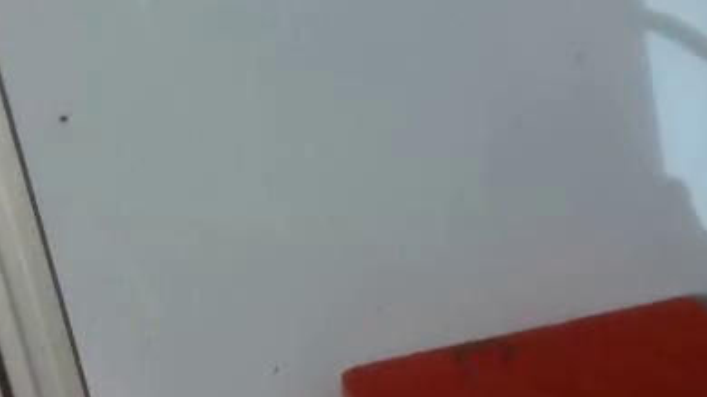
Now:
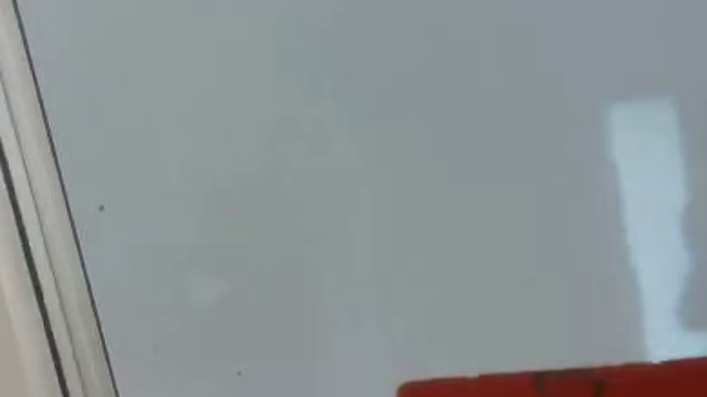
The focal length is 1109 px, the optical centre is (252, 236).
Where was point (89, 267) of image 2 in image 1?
[45, 212]
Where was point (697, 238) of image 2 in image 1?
out of view
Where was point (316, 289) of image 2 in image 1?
[398, 247]
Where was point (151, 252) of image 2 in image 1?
[143, 190]
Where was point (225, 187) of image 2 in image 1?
[262, 88]
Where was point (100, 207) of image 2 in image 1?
[61, 118]
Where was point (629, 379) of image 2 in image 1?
on the gripper
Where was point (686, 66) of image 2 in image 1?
out of view
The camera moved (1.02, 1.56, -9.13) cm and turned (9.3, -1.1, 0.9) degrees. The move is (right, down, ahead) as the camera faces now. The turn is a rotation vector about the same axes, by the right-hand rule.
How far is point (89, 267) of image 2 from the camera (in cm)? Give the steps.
Match in image 1: (45, 212)
Lens distortion: small
Without the rotation = (45, 212) rotated by (-9.3, 1.1, -0.9) degrees = (66, 396)
Shift in y = 396 − 267 = 129 px
Pixels from centre = 396 − 236 = 160 px
Depth = (focal length × move down − pixels from centre × move ahead) / shift = (1109 × 1.56 − 160 × (-9.13)) / 129 = (1730.04 − (-1460.8)) / 129 = 3190.84 / 129 = 24.7 cm
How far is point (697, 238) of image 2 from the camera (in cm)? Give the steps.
Match in image 1: out of view, so can't triangulate
Estimated depth ≈ 25.7 cm
